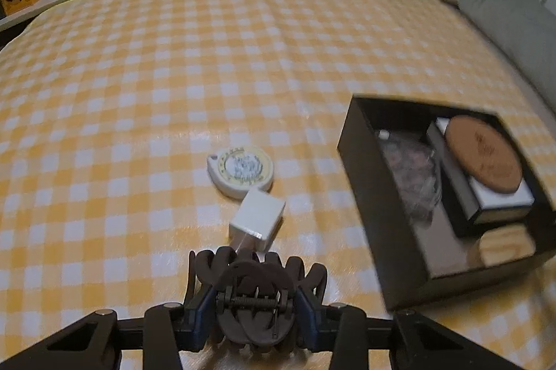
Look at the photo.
### From the middle of the image, which direction, right or left, should a sideways sweep go so that it reaches the border having never met the black box located at (407,283)?
Left

### Does moving the round cork coaster located at (479,148) to the image centre require decreasing its x-coordinate?
Yes

